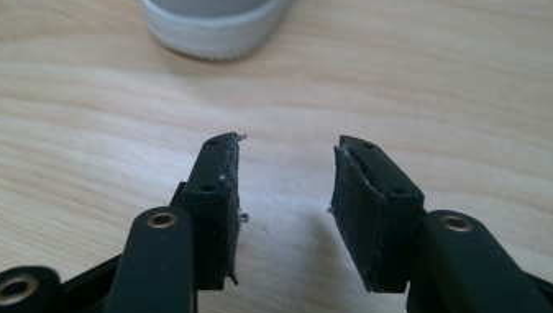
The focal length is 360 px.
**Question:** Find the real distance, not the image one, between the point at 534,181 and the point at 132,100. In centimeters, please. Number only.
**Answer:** 15.4

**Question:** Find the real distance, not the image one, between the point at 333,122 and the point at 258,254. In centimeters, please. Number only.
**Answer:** 5.9

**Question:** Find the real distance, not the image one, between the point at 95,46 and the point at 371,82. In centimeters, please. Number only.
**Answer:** 12.1

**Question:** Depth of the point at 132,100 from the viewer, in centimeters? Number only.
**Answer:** 13.9

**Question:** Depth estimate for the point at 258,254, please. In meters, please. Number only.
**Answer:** 0.112

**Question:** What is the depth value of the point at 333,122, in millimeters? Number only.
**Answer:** 140

